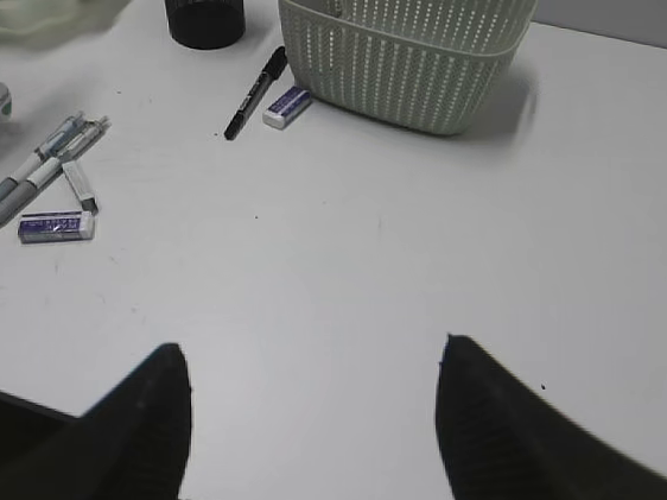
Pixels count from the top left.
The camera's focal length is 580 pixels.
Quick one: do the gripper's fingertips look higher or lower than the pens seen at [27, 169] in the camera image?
lower
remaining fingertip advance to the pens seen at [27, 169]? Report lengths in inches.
14.2 in
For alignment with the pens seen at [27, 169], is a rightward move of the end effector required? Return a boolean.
false
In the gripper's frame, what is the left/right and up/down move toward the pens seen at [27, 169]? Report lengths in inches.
left: 8.8 in, down: 2.0 in
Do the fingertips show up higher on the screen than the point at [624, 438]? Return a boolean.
true
